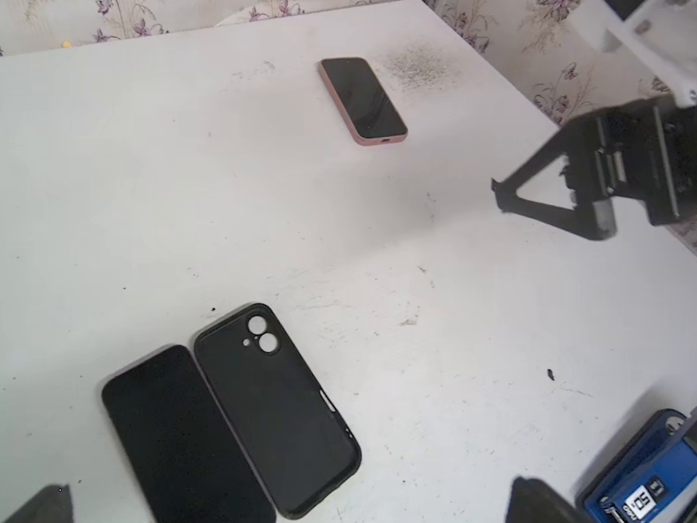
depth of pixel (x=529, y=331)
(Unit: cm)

47.4 centimeters

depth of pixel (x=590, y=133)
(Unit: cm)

28.2 centimeters

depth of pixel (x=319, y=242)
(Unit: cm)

45.6 centimeters

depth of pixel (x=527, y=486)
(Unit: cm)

9.6 centimeters

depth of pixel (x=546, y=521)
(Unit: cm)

8.8 centimeters

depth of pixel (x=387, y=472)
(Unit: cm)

35.7 centimeters

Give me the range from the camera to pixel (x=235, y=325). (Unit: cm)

37.9 centimeters

